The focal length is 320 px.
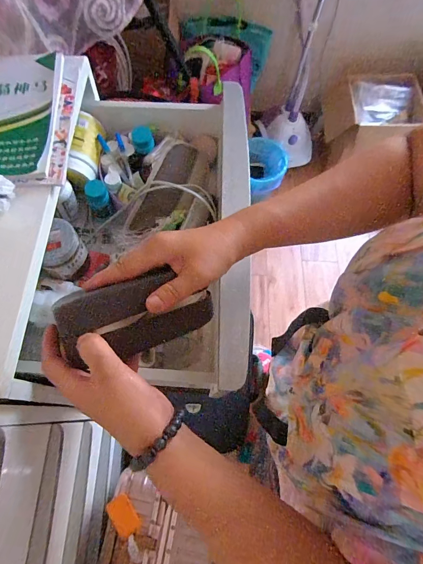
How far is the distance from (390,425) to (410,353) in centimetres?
4.7

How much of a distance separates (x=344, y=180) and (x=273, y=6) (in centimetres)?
140.7

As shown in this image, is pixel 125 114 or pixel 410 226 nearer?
pixel 410 226

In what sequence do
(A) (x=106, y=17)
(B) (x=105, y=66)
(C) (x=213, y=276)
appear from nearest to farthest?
(C) (x=213, y=276)
(A) (x=106, y=17)
(B) (x=105, y=66)

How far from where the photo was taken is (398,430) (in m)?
0.203

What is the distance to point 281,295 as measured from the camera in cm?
144.7

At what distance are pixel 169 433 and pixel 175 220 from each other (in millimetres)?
375

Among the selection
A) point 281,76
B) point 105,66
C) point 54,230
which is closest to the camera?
point 54,230

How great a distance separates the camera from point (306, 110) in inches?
67.00

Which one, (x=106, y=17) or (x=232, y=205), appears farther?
(x=232, y=205)

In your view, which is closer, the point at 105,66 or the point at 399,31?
the point at 105,66

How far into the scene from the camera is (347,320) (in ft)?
0.996

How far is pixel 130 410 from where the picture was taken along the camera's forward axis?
0.253m

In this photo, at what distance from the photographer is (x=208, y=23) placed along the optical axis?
4.419ft

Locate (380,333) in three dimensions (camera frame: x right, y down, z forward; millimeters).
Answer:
(136, 44, 276)

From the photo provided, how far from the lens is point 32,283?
0.437m

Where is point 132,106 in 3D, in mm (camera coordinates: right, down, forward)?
(-158, -339, 614)

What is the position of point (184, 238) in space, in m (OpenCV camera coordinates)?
(-0.029, -0.040, 0.304)

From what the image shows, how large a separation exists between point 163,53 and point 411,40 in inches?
42.45

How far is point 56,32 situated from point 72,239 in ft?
1.658

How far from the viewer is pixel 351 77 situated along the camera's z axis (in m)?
1.545

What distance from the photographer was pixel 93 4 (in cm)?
69.1

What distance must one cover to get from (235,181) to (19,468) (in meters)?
1.274
